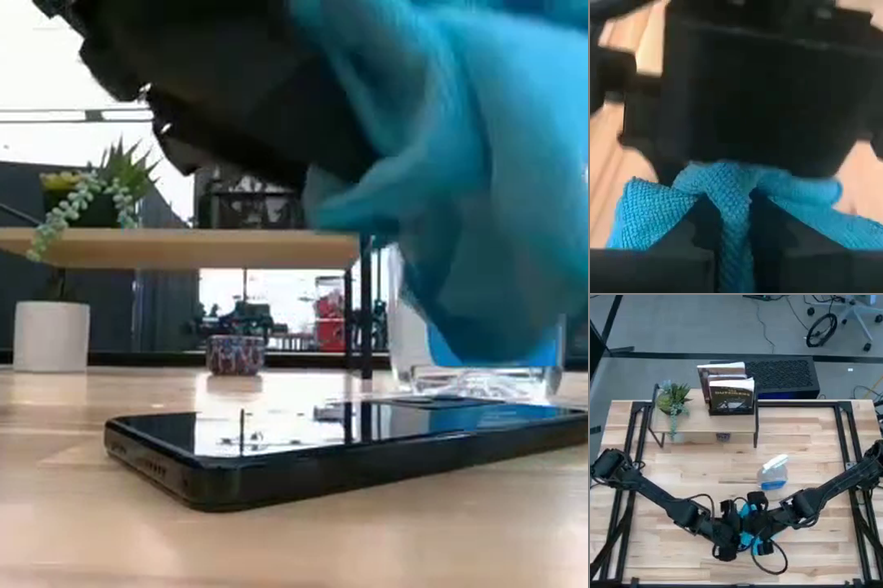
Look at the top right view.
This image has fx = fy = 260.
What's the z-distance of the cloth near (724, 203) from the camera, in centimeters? That's 8.4 centimeters.
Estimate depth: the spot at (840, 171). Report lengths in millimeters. 285 millimeters or so.
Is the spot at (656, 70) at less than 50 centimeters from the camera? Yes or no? yes
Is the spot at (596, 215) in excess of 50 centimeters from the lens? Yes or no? no
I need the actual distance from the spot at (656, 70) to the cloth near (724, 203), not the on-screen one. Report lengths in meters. approx 0.258 meters
